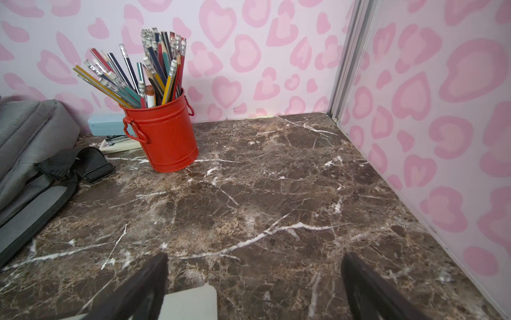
Measured sideways from the fingers, the position of the red metal pencil cup at (162, 123) is 14.2 centimeters to the left.
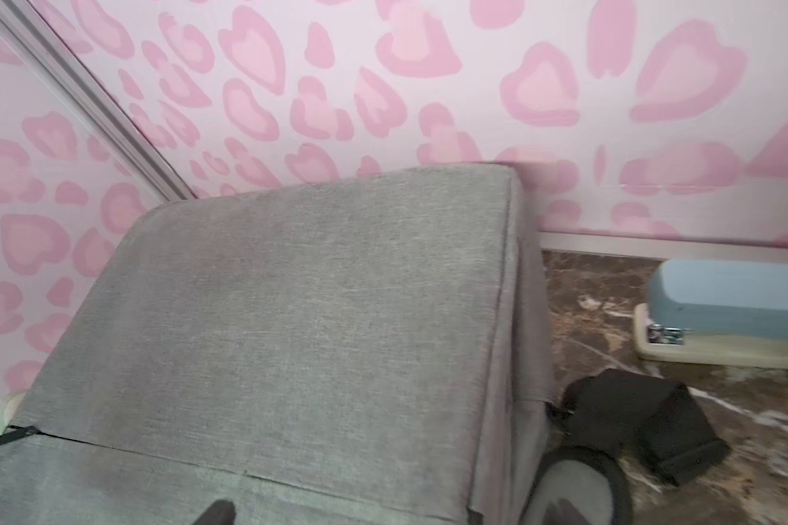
Measured sideways from the fingers, the position of the small zip slider at (17, 432) is 29.6 centimeters to the left.
